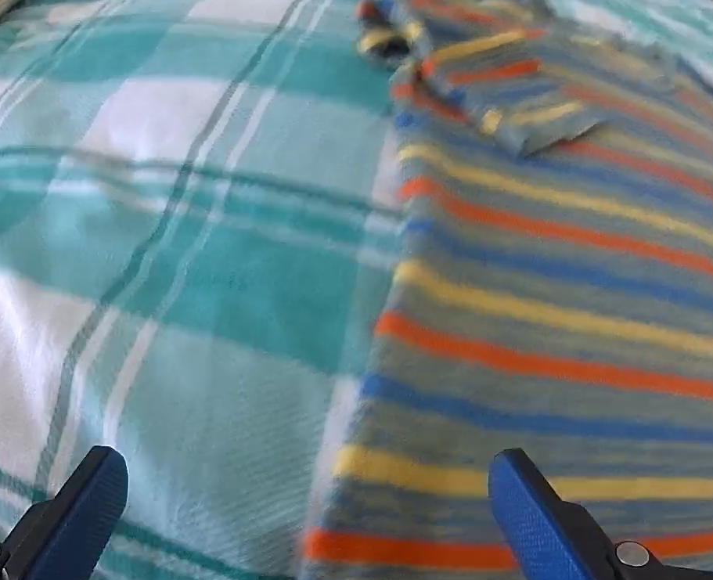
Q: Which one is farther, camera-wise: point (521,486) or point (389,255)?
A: point (389,255)
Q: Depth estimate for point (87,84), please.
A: 26.5 centimetres
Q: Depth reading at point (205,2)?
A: 33.9 centimetres
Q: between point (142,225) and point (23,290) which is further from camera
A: point (142,225)
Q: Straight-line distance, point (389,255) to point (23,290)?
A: 15.6 centimetres
